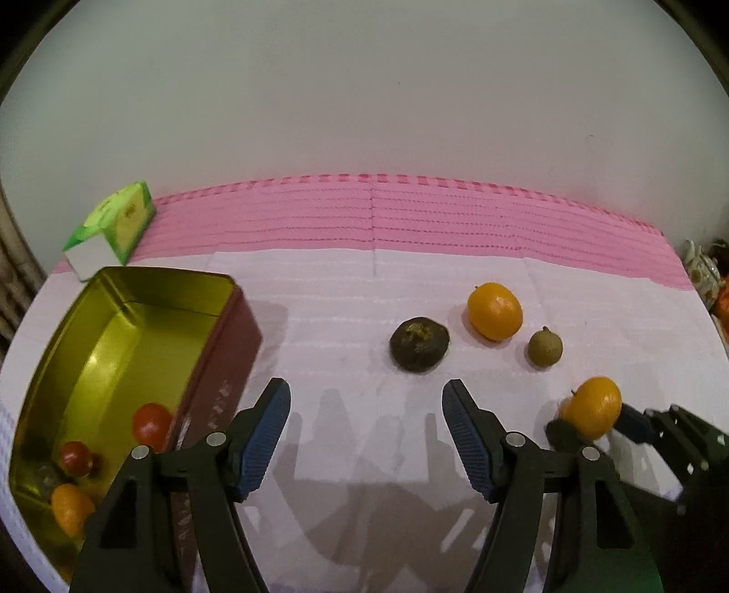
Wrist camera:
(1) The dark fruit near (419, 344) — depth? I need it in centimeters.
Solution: about 15.7 centimeters
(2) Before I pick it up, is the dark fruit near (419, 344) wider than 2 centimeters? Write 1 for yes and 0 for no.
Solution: 1
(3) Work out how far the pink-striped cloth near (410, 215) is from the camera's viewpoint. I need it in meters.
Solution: about 0.279 meters
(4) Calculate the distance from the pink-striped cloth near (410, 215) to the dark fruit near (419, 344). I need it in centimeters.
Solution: about 17.0 centimeters
